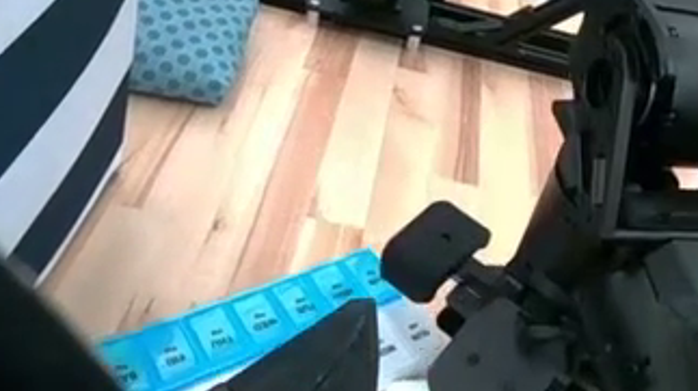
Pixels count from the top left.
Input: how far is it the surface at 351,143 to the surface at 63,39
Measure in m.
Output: 0.323 metres or so.
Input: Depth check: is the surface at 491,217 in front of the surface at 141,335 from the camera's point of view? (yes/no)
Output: no
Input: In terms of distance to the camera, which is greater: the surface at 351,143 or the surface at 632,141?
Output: My answer is the surface at 351,143.
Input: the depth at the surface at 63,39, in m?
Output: Depth: 0.315 metres.
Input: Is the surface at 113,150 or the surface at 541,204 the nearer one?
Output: The surface at 541,204 is closest.
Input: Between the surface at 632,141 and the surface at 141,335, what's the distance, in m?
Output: About 0.304 metres, straight-line.
